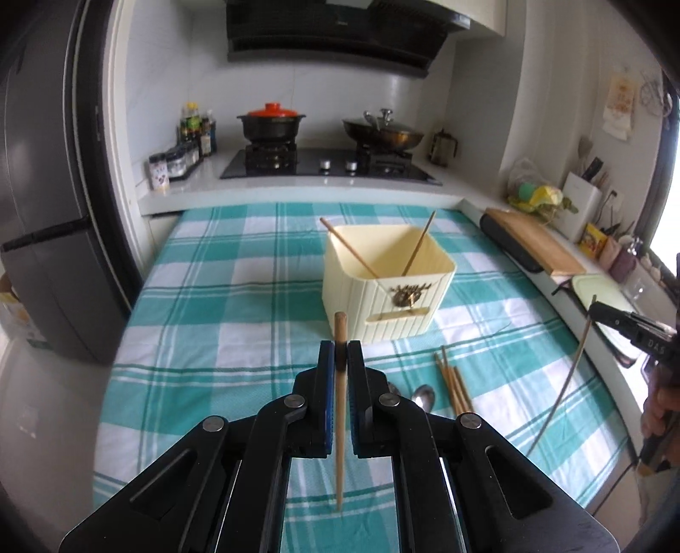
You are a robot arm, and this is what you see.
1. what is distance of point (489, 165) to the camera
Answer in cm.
89 cm
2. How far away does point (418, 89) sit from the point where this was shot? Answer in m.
1.01 m
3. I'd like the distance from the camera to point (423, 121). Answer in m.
1.12 m
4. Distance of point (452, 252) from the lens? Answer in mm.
609 mm
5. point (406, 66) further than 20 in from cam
yes
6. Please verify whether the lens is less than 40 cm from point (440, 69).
no
